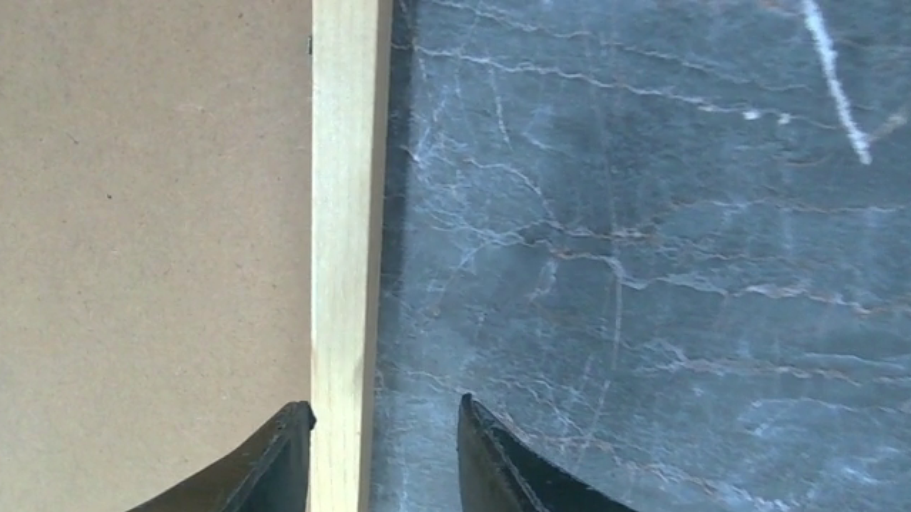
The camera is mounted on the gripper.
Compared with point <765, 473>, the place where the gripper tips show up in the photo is higher.
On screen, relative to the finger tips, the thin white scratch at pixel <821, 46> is higher.
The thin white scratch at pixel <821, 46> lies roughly 12.7 cm from the fingertips.
